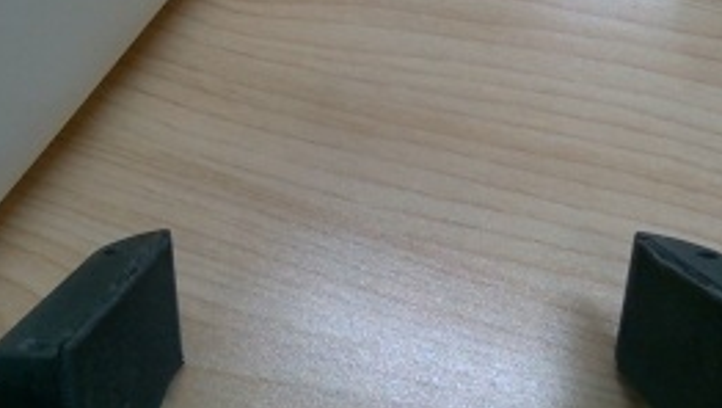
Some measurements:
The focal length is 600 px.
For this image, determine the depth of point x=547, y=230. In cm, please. 11.7cm
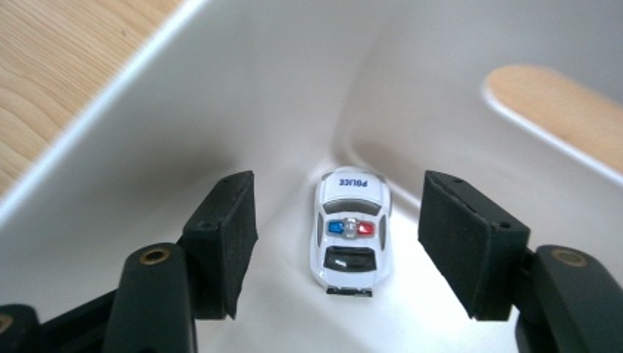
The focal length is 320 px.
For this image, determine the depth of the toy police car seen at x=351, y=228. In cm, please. 14.9cm
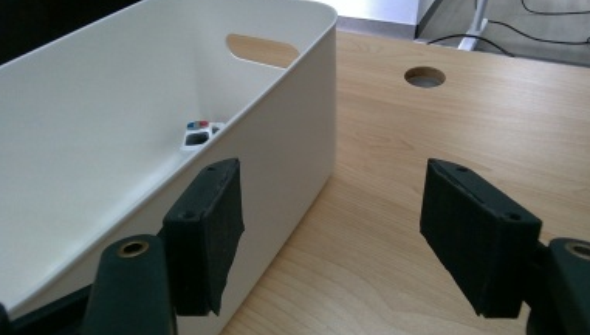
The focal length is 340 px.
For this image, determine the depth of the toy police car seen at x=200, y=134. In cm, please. 32.6cm
